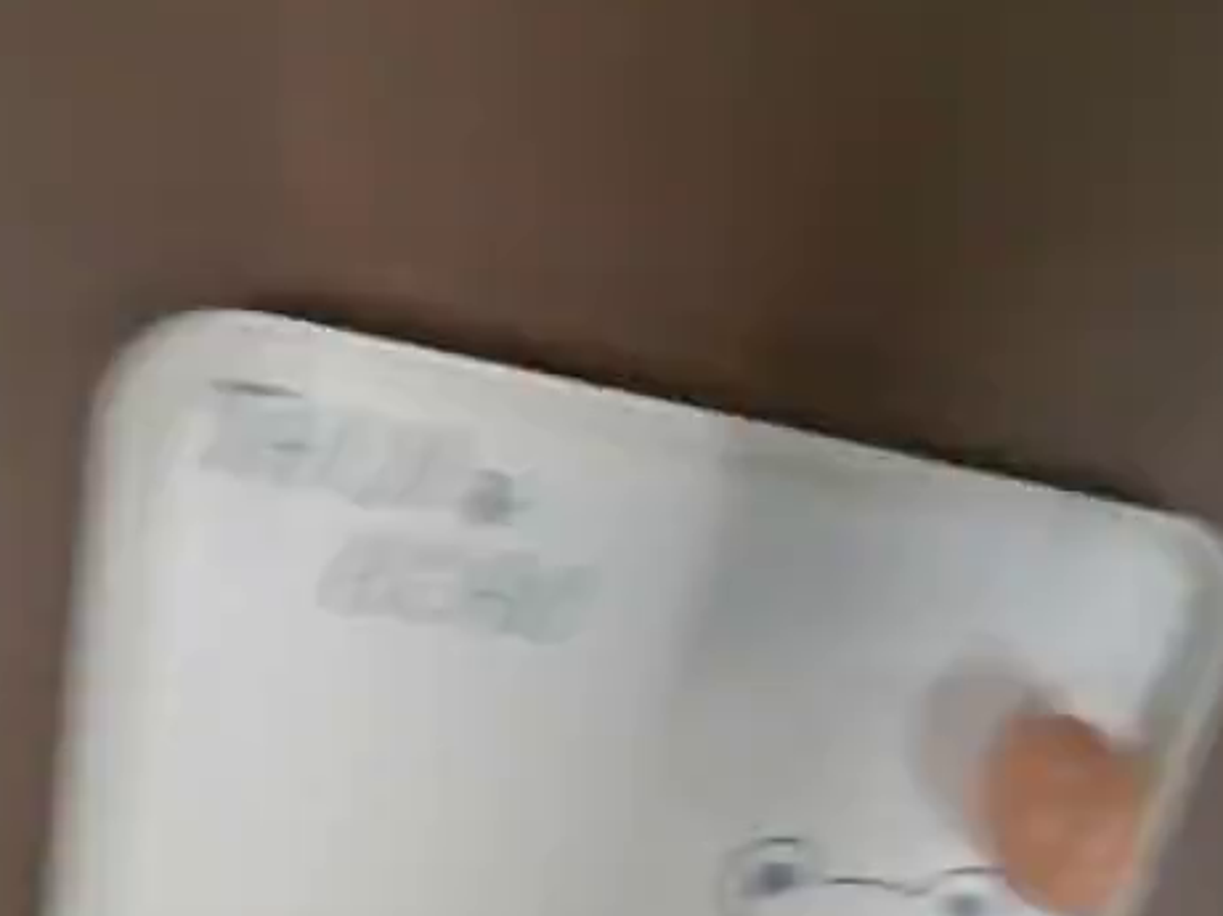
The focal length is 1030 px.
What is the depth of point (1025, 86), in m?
0.25
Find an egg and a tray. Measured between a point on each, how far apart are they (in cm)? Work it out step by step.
Egg: pixel (1057, 803), depth ≈ 27.7 cm
Tray: pixel (489, 742), depth ≈ 29.0 cm
Offset across the image ≈ 15.5 cm
Depth offset = 29.0 − 27.7 = 1.3 cm
Straight-line distance = √(offset across the image² + depth offset²) = √(15.5² + 1.3²) = 15.6 cm
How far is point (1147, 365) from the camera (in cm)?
27.5
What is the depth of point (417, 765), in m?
0.29
